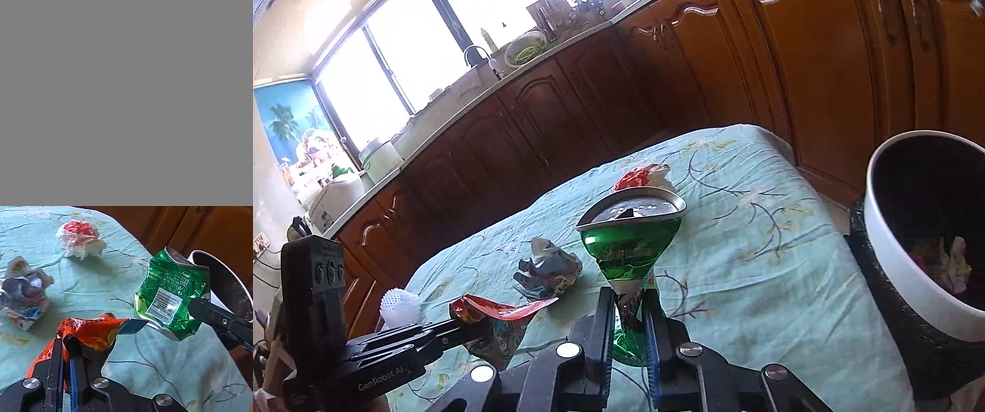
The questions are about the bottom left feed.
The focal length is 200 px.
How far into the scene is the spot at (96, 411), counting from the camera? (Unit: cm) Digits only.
7.0
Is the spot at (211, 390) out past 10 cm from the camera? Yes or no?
Yes.
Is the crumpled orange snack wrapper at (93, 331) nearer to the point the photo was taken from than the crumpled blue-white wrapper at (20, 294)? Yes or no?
Yes.
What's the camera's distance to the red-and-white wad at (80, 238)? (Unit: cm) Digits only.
24.7
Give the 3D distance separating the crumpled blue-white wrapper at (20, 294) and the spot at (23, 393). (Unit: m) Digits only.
0.118
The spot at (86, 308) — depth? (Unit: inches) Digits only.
9.1
